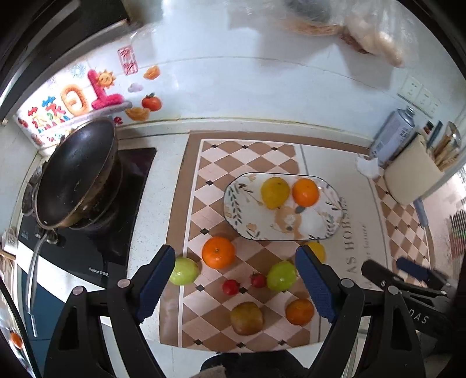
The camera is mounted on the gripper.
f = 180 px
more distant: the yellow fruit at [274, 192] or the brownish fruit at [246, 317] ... yellow fruit
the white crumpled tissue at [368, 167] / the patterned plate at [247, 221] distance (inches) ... 17.0
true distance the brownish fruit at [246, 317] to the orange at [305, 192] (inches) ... 10.6
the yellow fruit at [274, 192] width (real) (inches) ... 2.6
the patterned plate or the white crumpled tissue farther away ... white crumpled tissue
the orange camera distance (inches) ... 14.0
